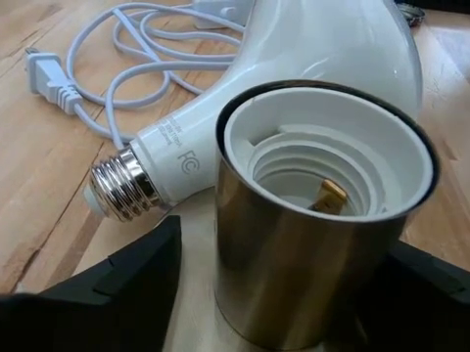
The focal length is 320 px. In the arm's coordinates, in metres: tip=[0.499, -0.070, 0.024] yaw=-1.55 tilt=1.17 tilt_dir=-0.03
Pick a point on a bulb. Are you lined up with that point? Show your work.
Bulb: pixel (339, 42)
Where the gripper would land if lowered straight down: (261, 234)
Gap right in the image ≈ 0.024 m
Gap up in the image ≈ 0.051 m
Image right, in the arm's axes = (cos(yaw), sin(yaw)) = (cos(-1.55), sin(-1.55)) = (0.021, -1.000)
Image up, in the arm's axes = (-sin(yaw), cos(yaw)) = (1.000, 0.021)
Move = gap right · image right + gap up · image up = 0.024 · (0.021, -1.000) + 0.051 · (1.000, 0.021) = (0.052, -0.023) m
Goal = tip + move = (0.499, -0.070) + (0.052, -0.023) = (0.551, -0.093) m
Distance to move = √(0.052² + (-0.023)²) = 0.057 m
Lined up (within 0.02 m)? 0.057 ≥ 0.02, so no
